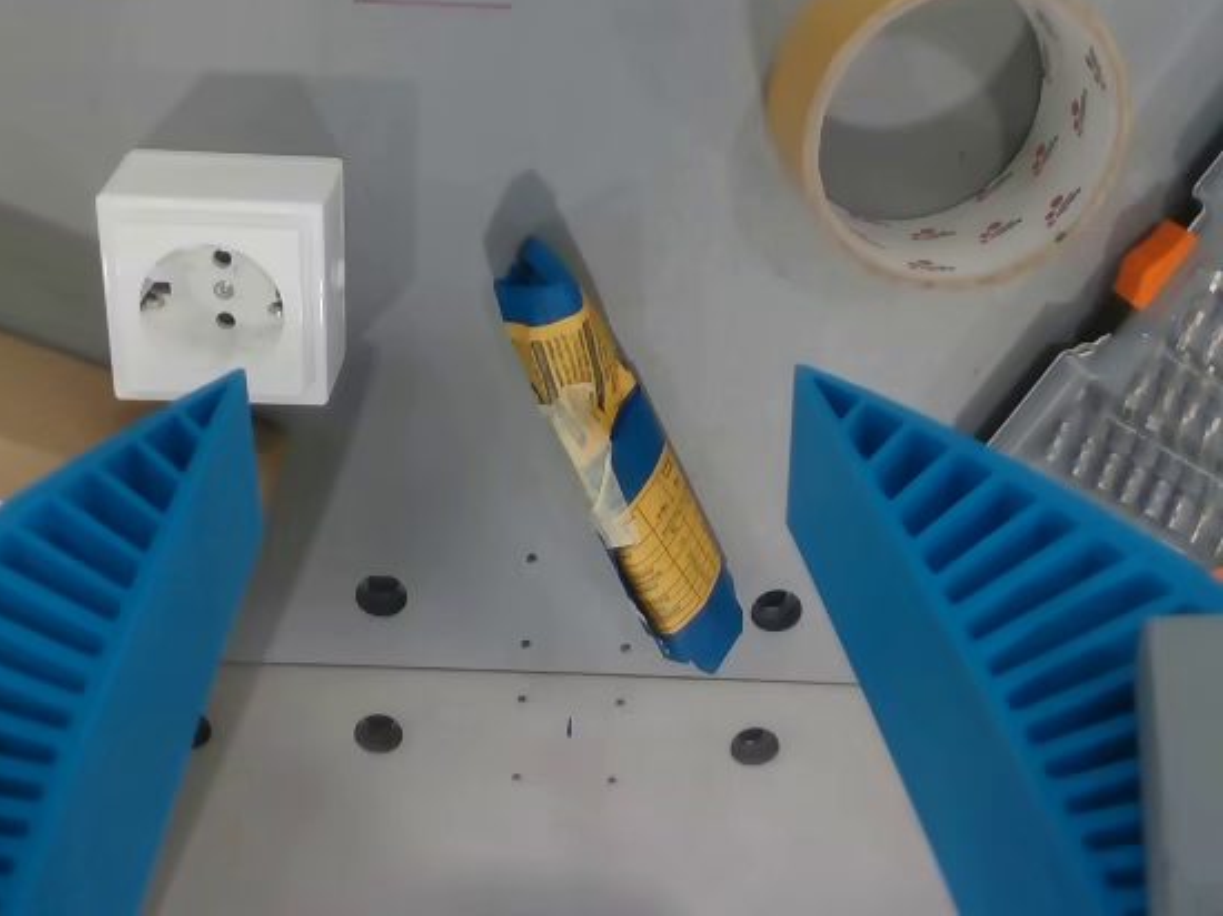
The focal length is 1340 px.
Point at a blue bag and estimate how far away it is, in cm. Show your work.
Pixel: (612, 454)
Opposite edges: (520, 243), (719, 668)
Apparent size = √((719 - 520)² + (668 - 243)²) = 469 px
True size ≈ 15.7 cm
Depth = focal length · true size / apparent size = 1340 · 15.7 / 469 = 44.9 cm
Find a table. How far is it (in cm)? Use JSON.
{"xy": [23, 27], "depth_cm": 38.5}
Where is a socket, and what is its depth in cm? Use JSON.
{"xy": [221, 276], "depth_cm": 38.7}
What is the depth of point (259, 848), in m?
0.521
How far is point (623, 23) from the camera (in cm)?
38.8
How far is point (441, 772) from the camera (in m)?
0.507
